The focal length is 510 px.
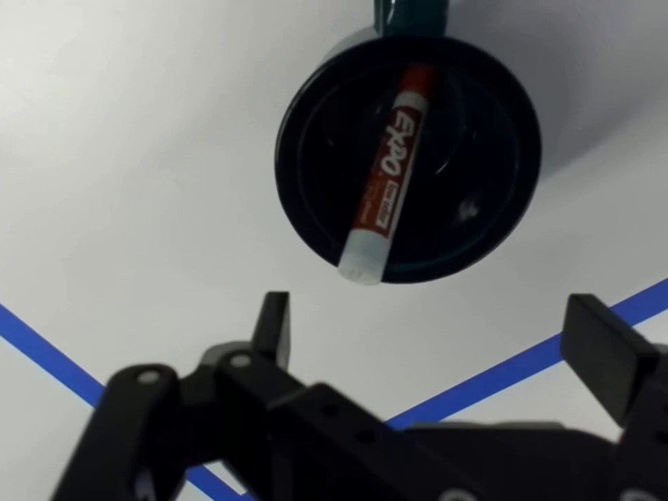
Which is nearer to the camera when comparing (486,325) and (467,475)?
(467,475)

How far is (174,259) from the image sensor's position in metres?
0.33

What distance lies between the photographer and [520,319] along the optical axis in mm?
347

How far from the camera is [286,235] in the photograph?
31.9 cm

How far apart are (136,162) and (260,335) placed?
0.681 ft

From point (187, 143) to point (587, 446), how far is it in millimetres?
257

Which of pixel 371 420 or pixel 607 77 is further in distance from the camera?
pixel 607 77

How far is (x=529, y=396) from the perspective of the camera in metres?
0.38

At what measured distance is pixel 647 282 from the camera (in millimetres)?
332

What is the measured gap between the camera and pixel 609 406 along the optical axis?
13.6 cm

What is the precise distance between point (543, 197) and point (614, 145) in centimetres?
4.6

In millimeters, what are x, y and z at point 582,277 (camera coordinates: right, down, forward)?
(160, 18, 330)

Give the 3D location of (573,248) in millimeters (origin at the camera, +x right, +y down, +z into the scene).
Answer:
(149, -1, 320)

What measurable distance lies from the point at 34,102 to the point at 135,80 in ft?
0.20

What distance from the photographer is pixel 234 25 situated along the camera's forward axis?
10.28 inches

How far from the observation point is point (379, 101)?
0.26 metres

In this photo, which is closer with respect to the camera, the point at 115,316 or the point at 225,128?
the point at 225,128

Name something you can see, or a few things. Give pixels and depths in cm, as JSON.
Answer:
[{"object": "marker", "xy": [392, 161], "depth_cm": 21.9}]
